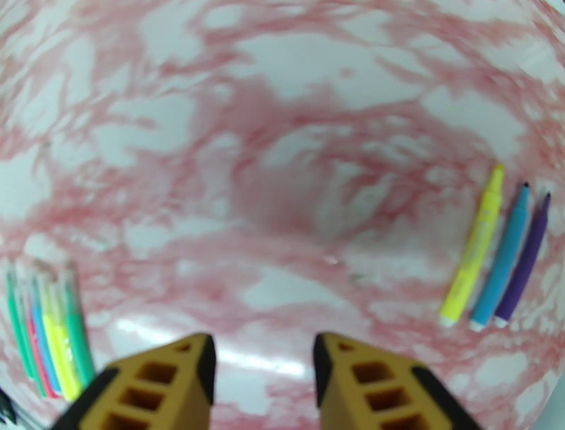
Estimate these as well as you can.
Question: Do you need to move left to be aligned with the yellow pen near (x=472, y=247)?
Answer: No

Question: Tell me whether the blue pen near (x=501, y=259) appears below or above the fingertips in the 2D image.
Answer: In the 2D image, the blue pen near (x=501, y=259) is above the fingertips.

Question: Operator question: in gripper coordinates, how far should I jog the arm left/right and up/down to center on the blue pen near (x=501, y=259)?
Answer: Move 16.9 cm right and 2.3 cm down.

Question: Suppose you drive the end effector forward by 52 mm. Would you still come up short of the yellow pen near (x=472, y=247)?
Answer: Yes

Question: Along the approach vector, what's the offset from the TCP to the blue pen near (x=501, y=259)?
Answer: 6.4 cm in the pointing direction.

